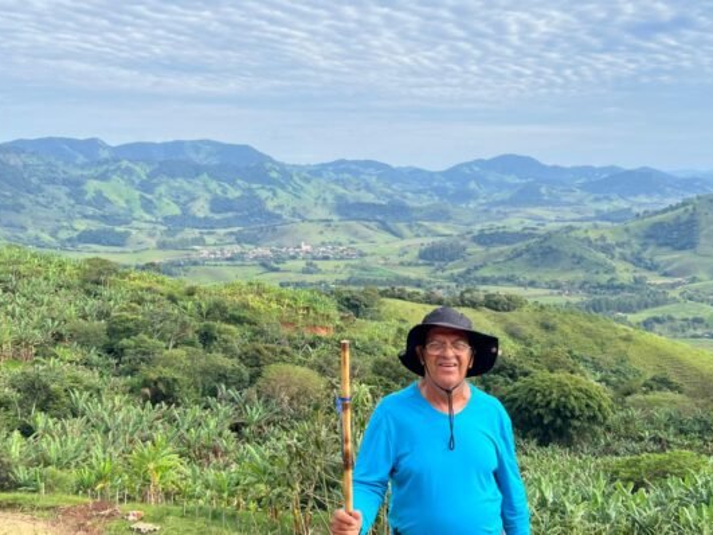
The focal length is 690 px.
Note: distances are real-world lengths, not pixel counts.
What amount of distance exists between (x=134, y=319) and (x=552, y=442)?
2743cm

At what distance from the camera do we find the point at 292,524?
11420 millimetres

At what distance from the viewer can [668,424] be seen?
129ft

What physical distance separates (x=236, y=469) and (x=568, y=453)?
23.2 m

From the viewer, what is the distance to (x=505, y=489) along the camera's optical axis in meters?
4.48

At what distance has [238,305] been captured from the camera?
59.3m

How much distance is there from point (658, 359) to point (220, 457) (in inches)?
2759

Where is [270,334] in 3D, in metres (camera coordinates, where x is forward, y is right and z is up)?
(51.35, -6.43, -4.98)

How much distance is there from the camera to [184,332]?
48.2 m

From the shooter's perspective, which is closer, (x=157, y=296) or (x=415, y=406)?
(x=415, y=406)

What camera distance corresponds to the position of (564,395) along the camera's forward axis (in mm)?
36190

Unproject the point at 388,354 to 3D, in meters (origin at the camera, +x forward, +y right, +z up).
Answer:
(49.11, 2.30, -6.19)

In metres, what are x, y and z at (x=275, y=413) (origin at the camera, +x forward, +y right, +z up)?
(30.52, -3.58, -6.48)

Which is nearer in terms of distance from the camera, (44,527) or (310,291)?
(44,527)

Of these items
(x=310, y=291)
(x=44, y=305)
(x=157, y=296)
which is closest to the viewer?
(x=44, y=305)

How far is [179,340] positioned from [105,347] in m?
5.29

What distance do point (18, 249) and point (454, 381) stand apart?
72314 millimetres

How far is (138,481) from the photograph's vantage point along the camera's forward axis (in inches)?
592

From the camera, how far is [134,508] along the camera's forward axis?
12.7 metres

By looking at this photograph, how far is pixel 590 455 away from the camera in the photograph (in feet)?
110

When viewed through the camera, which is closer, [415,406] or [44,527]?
[415,406]

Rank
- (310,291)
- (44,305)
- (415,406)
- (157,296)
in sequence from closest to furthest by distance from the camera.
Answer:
(415,406) < (44,305) < (157,296) < (310,291)

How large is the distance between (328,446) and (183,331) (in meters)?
39.8
